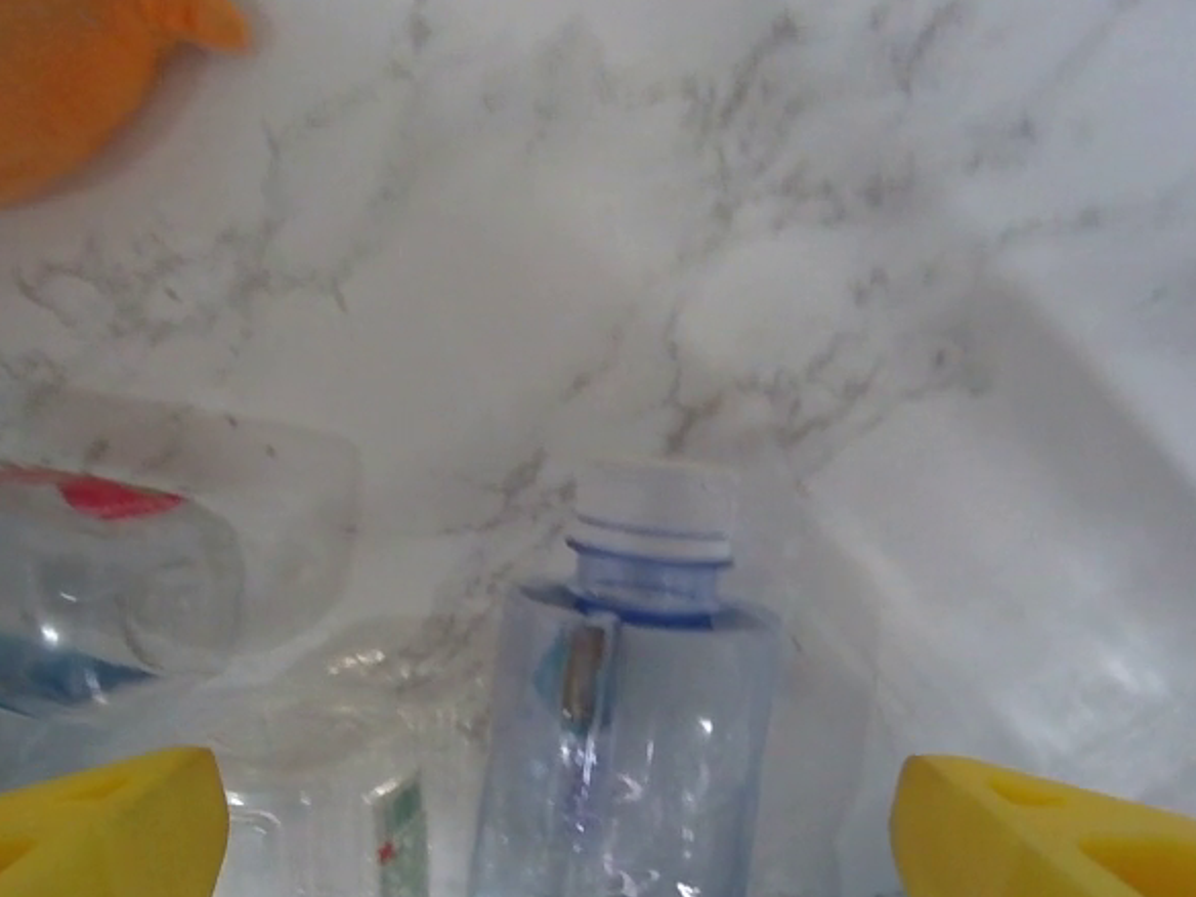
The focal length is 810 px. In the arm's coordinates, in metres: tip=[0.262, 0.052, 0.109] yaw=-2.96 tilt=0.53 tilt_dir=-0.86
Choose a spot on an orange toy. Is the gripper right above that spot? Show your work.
Orange toy: at (19, 78)
Spot straight below the gripper: (645, 690)
Gap right in the picture ≈ -0.160 m
Gap up in the picture ≈ 0.139 m
Picture right, in the arm's axes = (cos(yaw), sin(yaw)) = (cos(-2.96), sin(-2.96)) = (-0.984, -0.181)
Picture up, in the arm's axes = (-sin(yaw), cos(yaw)) = (0.181, -0.984)
Move = gap right × picture right + gap up × picture up = -0.160 × (-0.984, -0.181) + 0.139 × (0.181, -0.984) = (0.183, -0.108) m
Target = tip + move = (0.262, 0.052) + (0.183, -0.108) = (0.445, -0.056) m
Length of the move = √(0.183² + (-0.108)²) = 0.212 m
Lined up (within 0.02 m)? 0.212 ≥ 0.02, so no
